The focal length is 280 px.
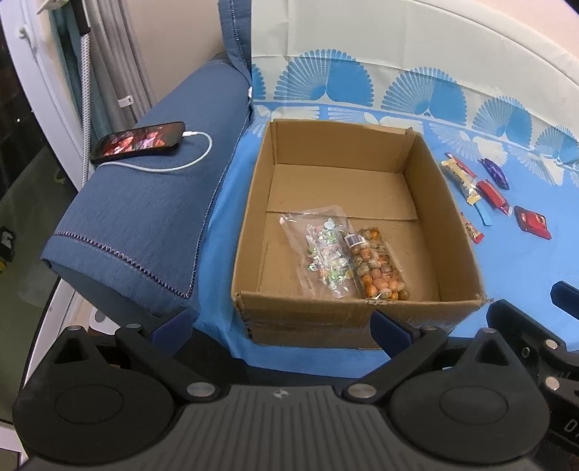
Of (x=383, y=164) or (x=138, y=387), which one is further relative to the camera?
(x=383, y=164)

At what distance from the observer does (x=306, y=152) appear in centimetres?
51.1

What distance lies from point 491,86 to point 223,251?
2.864 ft

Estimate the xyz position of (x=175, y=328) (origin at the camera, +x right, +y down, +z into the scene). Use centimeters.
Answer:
(-5.2, 4.2, 11.2)

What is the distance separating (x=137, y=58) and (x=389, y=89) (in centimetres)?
90.4

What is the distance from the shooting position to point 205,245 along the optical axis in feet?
1.477

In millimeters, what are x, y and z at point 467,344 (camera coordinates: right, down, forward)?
(66, 40, 79)

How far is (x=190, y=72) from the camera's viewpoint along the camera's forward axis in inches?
33.89

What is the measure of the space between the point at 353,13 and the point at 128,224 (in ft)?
2.319

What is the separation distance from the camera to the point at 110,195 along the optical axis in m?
0.310

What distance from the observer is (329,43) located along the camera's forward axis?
23.09 inches

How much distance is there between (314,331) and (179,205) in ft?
0.816

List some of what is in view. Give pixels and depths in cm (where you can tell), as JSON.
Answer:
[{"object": "lit smartphone", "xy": [140, 141], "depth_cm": 36.8}, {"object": "white charging cable", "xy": [169, 170]}, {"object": "bare denim-blue armrest", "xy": [150, 203], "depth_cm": 32.6}]

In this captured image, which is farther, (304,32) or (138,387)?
(304,32)

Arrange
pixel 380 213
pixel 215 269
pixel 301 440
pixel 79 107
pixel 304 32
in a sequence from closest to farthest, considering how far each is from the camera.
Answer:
pixel 301 440 < pixel 215 269 < pixel 380 213 < pixel 304 32 < pixel 79 107

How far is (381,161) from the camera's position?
508 mm

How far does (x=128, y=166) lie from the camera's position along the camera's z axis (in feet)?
1.119

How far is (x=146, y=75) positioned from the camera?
846mm
